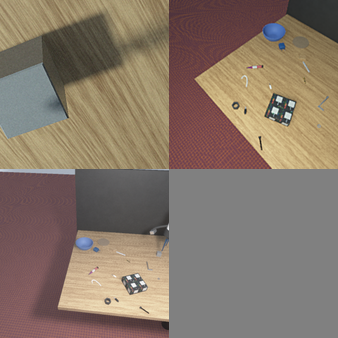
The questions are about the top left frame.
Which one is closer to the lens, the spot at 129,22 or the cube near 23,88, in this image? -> cube near 23,88
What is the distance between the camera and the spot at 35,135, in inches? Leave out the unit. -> 7.8
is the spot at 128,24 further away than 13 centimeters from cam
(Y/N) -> Y
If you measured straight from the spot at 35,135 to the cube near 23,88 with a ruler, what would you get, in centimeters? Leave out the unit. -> 5.7
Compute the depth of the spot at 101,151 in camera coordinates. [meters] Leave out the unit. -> 0.210
